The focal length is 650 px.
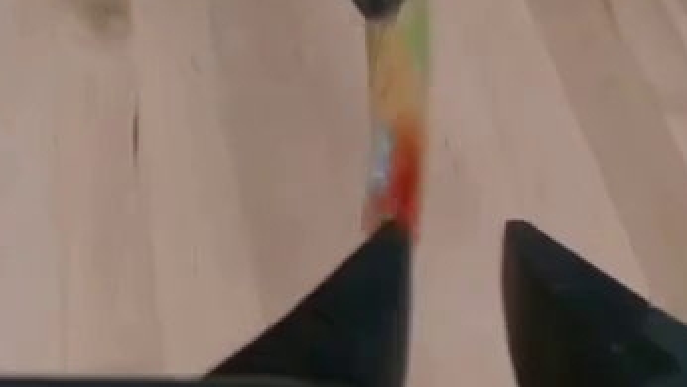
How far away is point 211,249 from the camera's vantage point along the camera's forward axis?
33.4 cm

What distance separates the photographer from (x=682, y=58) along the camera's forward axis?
1.195 feet

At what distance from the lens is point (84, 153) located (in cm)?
36.0

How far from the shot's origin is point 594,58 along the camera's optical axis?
0.37 meters

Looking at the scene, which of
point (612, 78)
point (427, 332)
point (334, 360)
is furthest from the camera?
point (612, 78)

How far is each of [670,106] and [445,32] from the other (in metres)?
0.14

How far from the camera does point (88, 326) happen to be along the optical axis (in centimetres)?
32.2

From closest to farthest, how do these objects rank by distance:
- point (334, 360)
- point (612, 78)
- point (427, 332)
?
point (334, 360), point (427, 332), point (612, 78)

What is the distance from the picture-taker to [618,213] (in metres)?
0.33

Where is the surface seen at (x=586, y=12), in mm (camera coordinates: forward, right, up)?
(381, 150, 111)

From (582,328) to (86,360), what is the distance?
0.959 feet

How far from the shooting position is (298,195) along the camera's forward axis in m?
0.34

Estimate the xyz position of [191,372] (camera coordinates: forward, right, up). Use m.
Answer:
(0.310, -0.070, -0.082)

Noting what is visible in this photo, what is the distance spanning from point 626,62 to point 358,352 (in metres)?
0.35

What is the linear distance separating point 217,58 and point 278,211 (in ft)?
0.34

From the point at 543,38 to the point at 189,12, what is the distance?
0.21 metres

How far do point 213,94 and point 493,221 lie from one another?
0.17 m

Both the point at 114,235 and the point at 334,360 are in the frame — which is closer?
the point at 334,360

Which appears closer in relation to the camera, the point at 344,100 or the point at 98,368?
the point at 98,368

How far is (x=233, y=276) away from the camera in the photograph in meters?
0.33

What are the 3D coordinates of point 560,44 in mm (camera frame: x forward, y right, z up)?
(373, 130, 89)

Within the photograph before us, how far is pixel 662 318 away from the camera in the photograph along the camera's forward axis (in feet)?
0.23

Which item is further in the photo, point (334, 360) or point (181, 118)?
point (181, 118)
